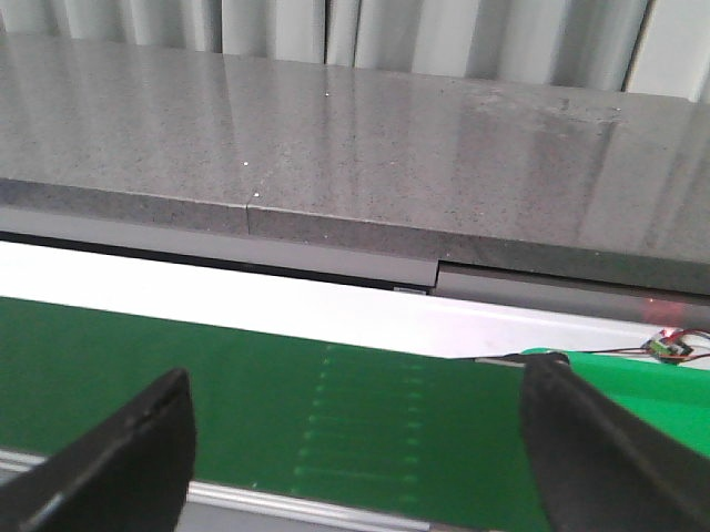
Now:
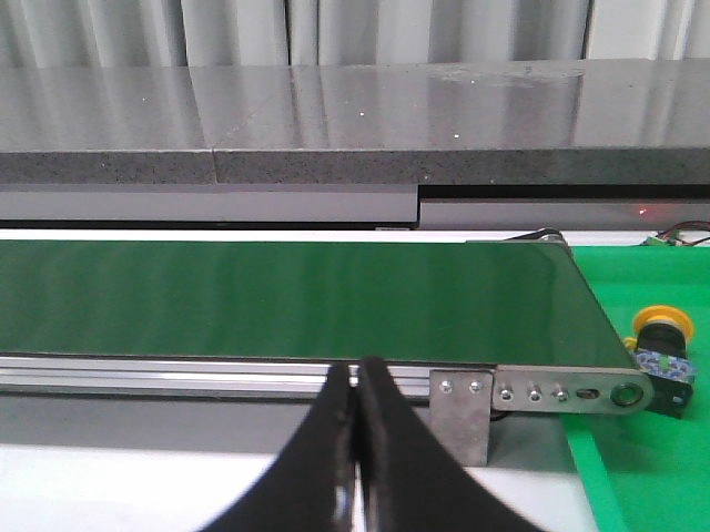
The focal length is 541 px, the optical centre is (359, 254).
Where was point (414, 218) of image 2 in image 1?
[431, 283]
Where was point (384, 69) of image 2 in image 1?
[419, 83]
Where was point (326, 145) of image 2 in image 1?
[355, 213]
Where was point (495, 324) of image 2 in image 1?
[493, 478]
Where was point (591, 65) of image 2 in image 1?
[630, 105]
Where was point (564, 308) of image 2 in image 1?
hidden
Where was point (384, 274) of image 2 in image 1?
[398, 395]
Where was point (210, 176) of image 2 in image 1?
[241, 229]
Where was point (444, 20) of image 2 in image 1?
[486, 39]
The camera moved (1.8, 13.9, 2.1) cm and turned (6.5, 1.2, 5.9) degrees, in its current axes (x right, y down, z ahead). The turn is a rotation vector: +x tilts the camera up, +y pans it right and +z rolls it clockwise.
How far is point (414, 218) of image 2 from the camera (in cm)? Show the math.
Match in image 1: (431, 283)
Lens distortion: small
With the camera's turn undone = (431, 283) rotated by (-6.5, -1.2, -5.9) degrees = (426, 338)
Disparity in y = 338 − 218 = 120 px
Pixels from centre = 338 − 254 = 84 px
Depth = (focal length × move down − pixels from centre × move ahead) / disparity = (541 × 13.9 − 84 × 2.1) / 120 = (7519.9 − 176.4) / 120 = 7343.5 / 120 = 61.2 cm
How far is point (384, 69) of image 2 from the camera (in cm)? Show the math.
Match in image 1: (419, 83)
Lens distortion: small
With the camera's turn undone = (419, 83) rotated by (-6.5, -1.2, -5.9) degrees = (392, 144)
Disparity in y = 144 − 69 = 75 px
Pixels from centre = 144 − 254 = -110 px
Depth = (focal length × move down − pixels from centre × move ahead) / disparity = (541 × 13.9 − (-110) × 2.1) / 75 = (7519.9 − (-231)) / 75 = 7750.9 / 75 = 103.3 cm
